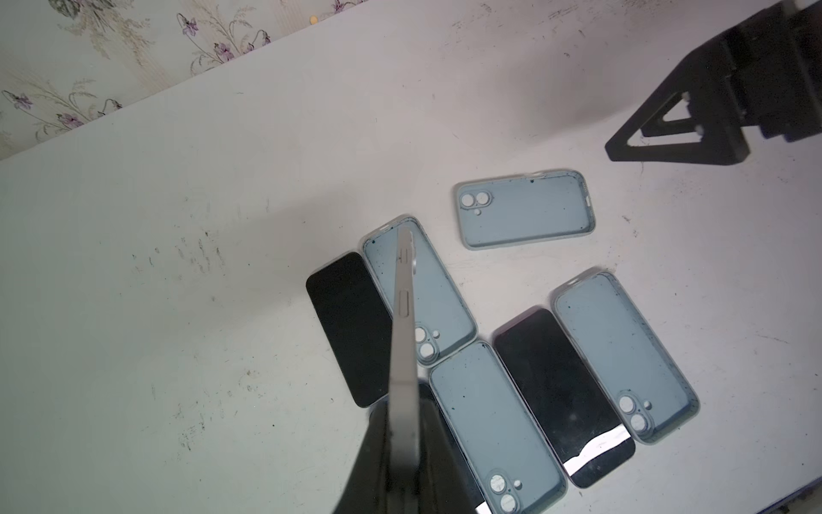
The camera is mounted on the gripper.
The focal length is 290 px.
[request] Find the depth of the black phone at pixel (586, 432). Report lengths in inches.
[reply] That's 11.0 inches.
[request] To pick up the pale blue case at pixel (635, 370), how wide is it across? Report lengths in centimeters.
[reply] About 7.6 centimeters across.
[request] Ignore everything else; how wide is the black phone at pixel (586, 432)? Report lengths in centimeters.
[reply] My estimate is 7.0 centimeters.
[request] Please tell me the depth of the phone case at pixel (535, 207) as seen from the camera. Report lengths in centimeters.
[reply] I'd estimate 34.0 centimeters.
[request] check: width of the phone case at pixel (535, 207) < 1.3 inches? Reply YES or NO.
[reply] NO.
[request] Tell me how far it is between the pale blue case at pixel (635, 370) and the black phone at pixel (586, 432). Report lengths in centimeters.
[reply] Best guess: 7.9 centimeters.
